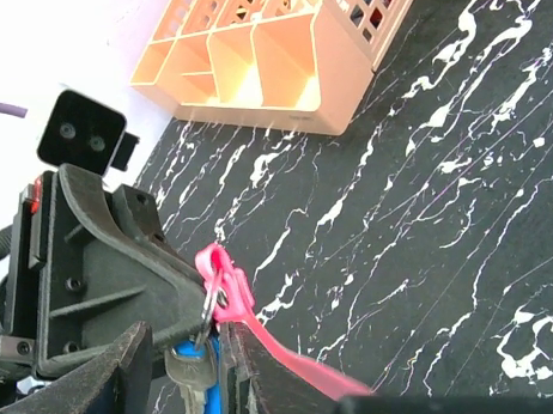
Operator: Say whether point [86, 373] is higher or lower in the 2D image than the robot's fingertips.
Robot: lower
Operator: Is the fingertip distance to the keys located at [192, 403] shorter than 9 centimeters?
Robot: yes
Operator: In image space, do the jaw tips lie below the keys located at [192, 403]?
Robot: no
